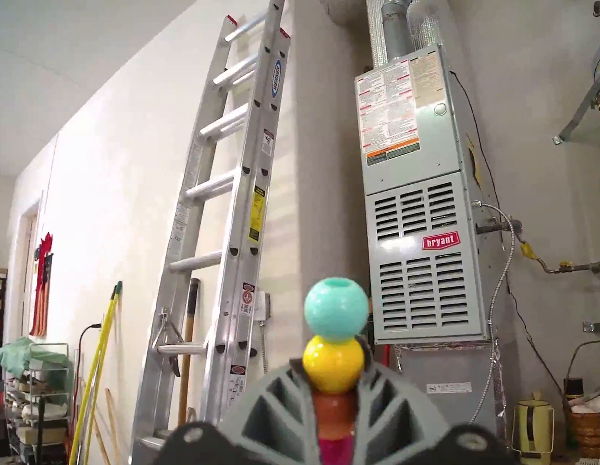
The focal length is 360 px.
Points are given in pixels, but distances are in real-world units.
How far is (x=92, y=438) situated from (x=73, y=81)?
2774 mm

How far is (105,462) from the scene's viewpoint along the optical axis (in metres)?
1.894

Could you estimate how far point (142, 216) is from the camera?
2.137m

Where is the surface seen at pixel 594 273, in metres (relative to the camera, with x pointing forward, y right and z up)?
(1.343, 1.258, -0.157)

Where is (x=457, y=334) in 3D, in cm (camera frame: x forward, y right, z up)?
(98.4, 45.5, -29.1)

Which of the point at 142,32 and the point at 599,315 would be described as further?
the point at 142,32

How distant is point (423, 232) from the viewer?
1116 millimetres

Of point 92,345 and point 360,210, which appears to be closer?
point 360,210

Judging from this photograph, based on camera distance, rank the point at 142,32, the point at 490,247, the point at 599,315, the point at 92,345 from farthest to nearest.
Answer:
the point at 142,32, the point at 92,345, the point at 599,315, the point at 490,247

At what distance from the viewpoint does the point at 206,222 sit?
163.1 centimetres

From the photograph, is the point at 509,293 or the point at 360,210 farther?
the point at 360,210

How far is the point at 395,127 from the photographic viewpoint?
126.1 centimetres

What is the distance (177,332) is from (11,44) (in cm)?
276.4

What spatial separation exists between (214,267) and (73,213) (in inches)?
75.04

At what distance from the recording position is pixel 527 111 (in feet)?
5.512

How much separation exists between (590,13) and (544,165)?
0.898 m

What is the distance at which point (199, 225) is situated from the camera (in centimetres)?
152.7

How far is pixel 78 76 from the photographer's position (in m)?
2.906

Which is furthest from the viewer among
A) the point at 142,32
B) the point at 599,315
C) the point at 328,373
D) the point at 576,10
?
the point at 142,32

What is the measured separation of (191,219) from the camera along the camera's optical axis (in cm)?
150.5

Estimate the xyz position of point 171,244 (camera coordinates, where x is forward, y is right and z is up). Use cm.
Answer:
(140.1, -49.7, -3.9)

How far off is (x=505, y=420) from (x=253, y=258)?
973 millimetres

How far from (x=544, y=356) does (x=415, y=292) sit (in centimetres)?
84.3
